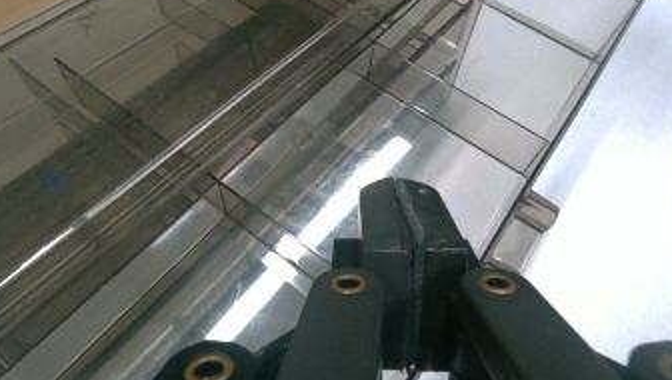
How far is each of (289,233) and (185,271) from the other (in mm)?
50

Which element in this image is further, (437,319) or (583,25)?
(583,25)

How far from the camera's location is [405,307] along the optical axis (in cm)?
8.2

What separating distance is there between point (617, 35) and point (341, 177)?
0.745 feet

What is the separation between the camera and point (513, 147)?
239mm

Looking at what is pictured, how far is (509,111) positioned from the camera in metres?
0.25

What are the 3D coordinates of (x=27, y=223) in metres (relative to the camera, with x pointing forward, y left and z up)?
(0.204, 0.143, -0.015)

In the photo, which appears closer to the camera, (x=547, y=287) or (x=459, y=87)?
(x=547, y=287)

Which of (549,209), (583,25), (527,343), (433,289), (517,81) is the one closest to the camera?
(527,343)

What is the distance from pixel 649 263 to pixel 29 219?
0.30 meters

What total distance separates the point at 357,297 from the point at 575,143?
0.22 metres

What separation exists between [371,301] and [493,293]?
0.067 ft

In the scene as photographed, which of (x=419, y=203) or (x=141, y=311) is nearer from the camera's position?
(x=419, y=203)

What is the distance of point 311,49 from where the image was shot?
12.1 cm

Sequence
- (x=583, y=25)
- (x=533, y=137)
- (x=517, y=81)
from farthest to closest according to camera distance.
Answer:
(x=583, y=25) > (x=517, y=81) > (x=533, y=137)

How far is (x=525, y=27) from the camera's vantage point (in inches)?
11.65

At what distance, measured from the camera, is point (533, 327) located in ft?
0.20

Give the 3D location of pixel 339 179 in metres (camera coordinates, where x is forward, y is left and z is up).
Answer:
(0.224, -0.002, 0.005)

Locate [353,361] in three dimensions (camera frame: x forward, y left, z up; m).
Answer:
(0.056, -0.002, -0.023)

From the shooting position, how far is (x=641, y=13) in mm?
309

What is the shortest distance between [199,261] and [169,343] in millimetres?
38

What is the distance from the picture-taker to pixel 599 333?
184 millimetres

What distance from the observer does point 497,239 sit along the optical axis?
0.21 meters
